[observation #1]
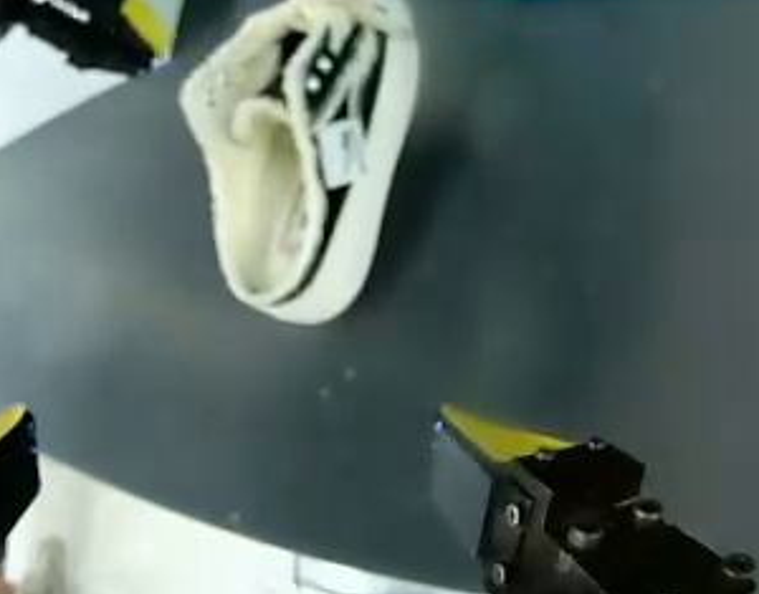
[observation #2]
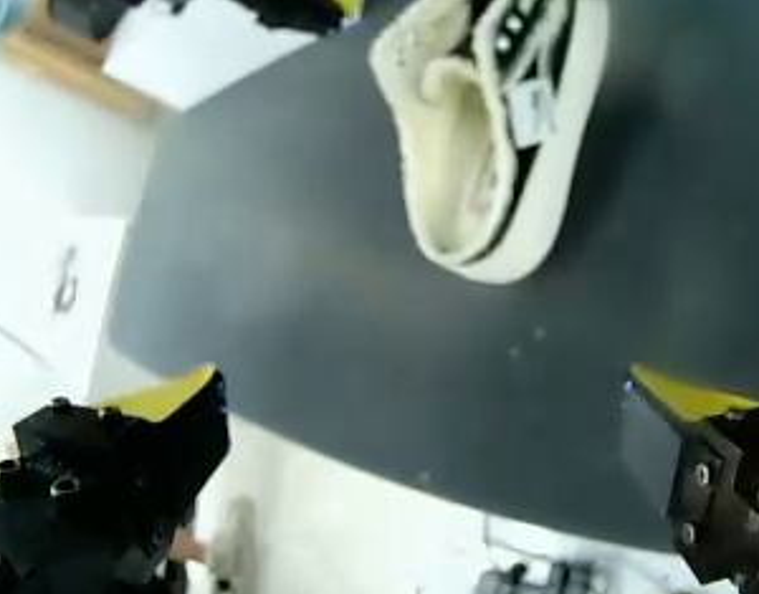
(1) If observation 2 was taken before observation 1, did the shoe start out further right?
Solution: yes
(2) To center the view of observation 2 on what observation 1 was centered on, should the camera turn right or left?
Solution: right
